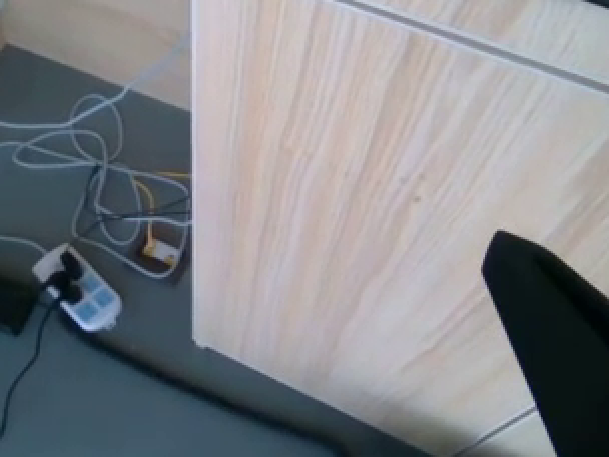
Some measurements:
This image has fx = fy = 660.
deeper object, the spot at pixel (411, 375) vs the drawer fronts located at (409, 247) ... the spot at pixel (411, 375)
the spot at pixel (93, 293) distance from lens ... 1024 millimeters
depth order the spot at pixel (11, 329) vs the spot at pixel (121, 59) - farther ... the spot at pixel (121, 59)
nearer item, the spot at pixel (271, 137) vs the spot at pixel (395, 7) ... the spot at pixel (395, 7)
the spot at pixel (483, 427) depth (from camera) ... 845 millimeters
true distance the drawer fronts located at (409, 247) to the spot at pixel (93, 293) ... 590 millimeters
